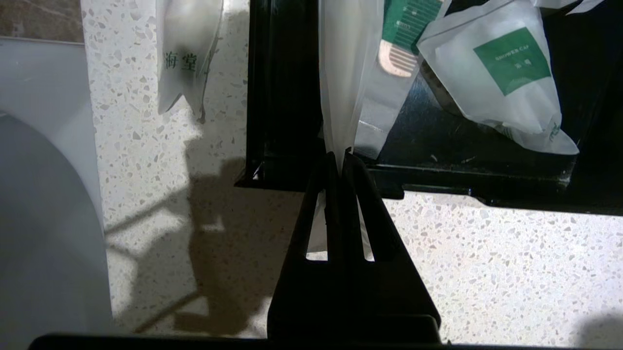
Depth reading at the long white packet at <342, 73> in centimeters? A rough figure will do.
roughly 13 centimetres
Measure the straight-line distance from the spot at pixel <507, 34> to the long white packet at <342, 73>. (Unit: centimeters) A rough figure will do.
roughly 9 centimetres
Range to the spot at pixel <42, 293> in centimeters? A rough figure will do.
roughly 93 centimetres
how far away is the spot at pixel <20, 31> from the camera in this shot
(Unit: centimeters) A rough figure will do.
roughly 43 centimetres
